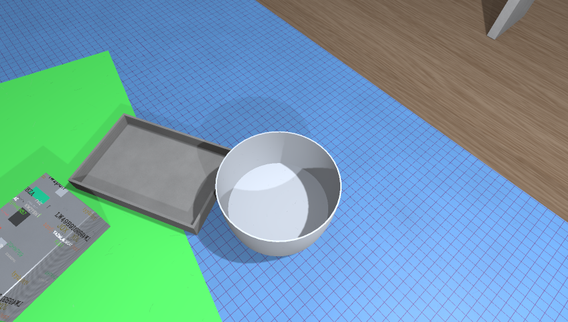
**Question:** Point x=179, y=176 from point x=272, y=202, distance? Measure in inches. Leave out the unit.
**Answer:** 4.8

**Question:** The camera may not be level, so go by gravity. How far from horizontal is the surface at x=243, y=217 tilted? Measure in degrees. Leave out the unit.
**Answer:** 0

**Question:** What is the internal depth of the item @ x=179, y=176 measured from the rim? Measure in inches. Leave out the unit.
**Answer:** 0.7

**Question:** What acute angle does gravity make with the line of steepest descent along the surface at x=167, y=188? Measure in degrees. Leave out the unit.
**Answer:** 90

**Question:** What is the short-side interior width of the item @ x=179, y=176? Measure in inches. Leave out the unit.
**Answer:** 4.2

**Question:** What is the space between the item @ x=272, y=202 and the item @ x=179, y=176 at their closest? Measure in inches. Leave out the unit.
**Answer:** 0.4

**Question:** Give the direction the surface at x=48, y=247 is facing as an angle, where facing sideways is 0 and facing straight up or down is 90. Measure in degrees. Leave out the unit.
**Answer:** 89

